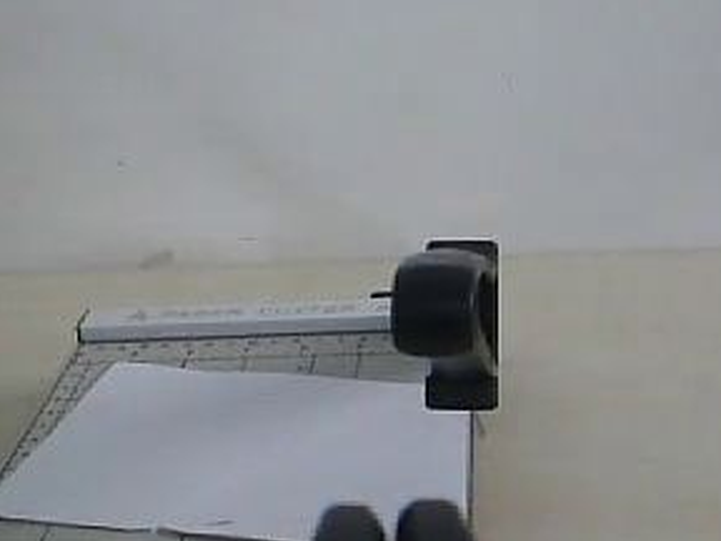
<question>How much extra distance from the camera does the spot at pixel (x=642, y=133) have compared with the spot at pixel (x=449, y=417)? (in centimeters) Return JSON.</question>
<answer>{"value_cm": 18.3}</answer>
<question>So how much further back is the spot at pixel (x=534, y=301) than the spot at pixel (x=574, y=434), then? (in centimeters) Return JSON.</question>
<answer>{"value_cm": 12.2}</answer>
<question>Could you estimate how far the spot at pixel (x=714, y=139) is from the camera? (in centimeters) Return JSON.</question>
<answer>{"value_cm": 67.0}</answer>
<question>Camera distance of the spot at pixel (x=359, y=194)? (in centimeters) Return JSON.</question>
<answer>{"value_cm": 71.3}</answer>
